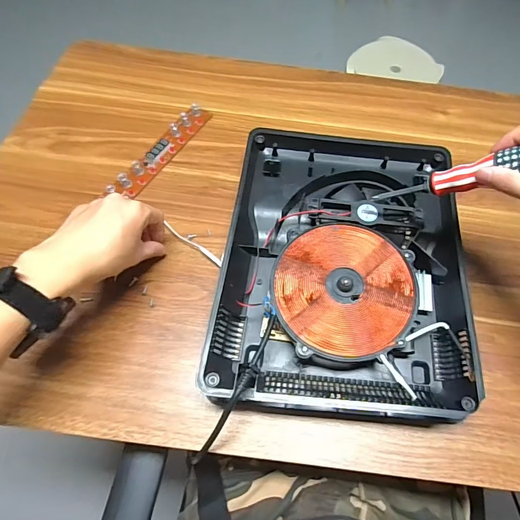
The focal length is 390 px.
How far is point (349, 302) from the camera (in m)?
0.44
